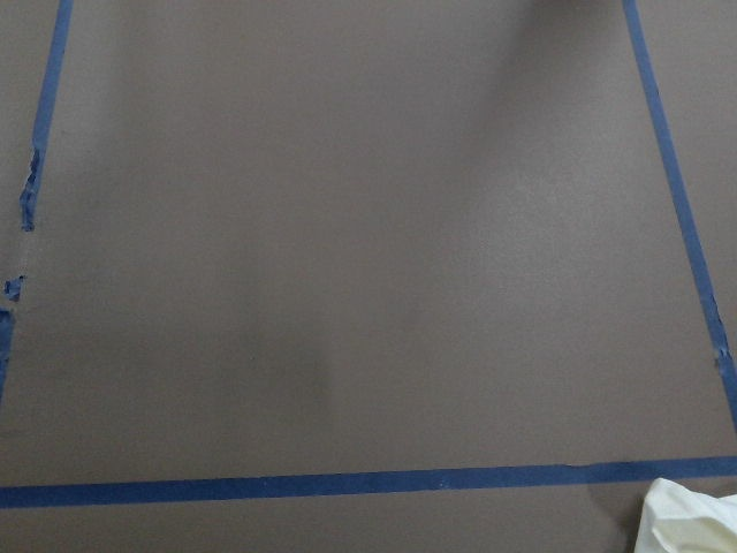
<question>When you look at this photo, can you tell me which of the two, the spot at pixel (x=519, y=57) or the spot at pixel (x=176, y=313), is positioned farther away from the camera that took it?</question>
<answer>spot at pixel (x=519, y=57)</answer>
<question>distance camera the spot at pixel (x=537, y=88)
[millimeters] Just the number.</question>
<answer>360</answer>
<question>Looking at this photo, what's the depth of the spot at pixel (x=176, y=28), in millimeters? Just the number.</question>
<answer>361</answer>
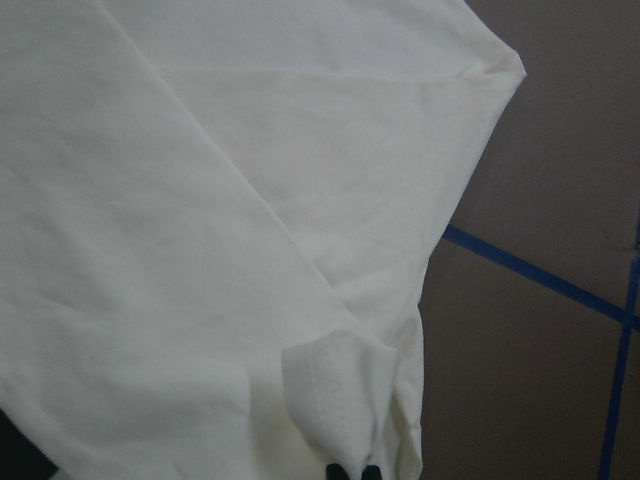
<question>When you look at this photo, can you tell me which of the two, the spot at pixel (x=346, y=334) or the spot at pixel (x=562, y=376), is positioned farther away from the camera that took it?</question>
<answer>spot at pixel (x=562, y=376)</answer>
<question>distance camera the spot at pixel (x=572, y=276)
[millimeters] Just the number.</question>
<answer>327</answer>
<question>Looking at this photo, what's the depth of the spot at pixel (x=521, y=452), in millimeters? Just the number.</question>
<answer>286</answer>
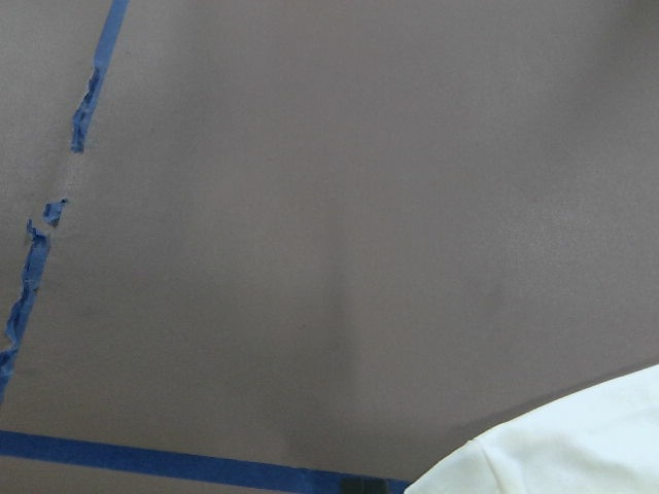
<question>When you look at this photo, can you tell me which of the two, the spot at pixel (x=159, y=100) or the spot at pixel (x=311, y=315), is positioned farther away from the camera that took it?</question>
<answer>spot at pixel (x=159, y=100)</answer>
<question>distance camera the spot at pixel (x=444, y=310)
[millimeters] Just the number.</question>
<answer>226</answer>
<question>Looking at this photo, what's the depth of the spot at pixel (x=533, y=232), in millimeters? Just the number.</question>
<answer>239</answer>
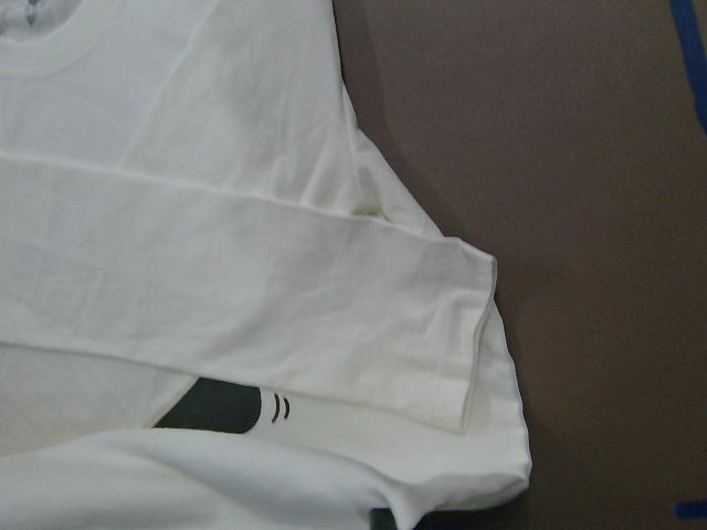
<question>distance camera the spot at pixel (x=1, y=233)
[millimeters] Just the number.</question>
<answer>404</answer>
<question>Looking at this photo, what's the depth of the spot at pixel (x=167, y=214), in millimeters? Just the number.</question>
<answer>356</answer>
